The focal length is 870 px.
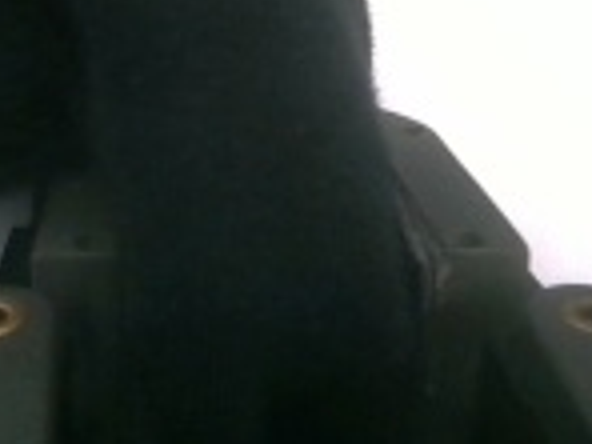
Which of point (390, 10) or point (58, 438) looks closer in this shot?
point (58, 438)

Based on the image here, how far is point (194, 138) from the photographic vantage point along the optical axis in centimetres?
6.9

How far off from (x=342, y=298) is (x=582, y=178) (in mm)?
117

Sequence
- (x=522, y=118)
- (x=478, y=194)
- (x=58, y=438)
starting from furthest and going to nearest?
(x=522, y=118), (x=478, y=194), (x=58, y=438)

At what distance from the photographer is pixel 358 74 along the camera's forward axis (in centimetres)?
7.6

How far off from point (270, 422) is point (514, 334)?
0.022m

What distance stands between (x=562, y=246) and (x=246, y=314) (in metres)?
0.108

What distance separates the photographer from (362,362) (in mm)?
76

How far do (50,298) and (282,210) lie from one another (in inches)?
0.95

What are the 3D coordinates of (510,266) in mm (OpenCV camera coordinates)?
(19, 4, 83)

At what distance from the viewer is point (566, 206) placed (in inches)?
6.82

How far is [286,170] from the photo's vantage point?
2.78 inches

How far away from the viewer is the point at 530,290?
81 millimetres

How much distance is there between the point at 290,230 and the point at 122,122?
0.053 feet

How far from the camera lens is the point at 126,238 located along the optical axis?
0.074 metres

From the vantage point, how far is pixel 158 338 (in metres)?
0.075

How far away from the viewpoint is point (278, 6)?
0.068m

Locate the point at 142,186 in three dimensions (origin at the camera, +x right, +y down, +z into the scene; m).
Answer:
(-0.013, -0.003, 0.071)

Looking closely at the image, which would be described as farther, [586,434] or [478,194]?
[478,194]

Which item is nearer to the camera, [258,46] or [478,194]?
[258,46]

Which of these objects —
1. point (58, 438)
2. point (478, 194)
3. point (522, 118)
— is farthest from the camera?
point (522, 118)

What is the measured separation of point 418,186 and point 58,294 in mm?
39

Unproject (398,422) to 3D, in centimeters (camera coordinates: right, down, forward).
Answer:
(0.8, 1.7, 8.0)
